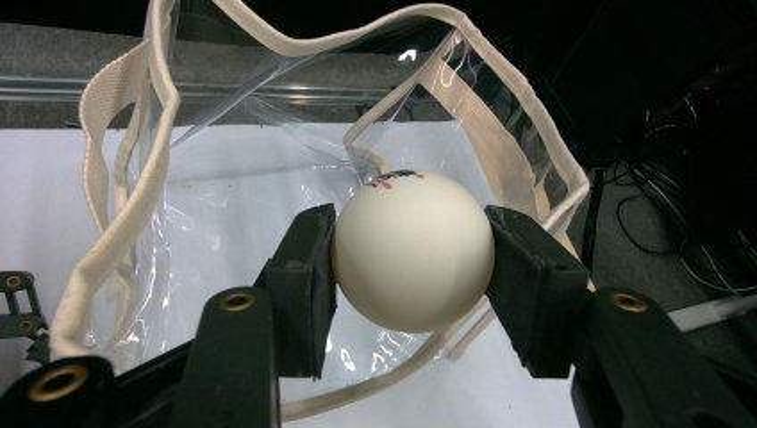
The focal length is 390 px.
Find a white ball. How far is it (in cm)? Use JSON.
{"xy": [413, 238], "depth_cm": 8.1}
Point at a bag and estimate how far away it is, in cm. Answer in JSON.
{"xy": [184, 177], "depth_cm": 34.8}
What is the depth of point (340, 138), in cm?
41.2
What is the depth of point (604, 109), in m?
1.357
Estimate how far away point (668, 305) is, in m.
1.277
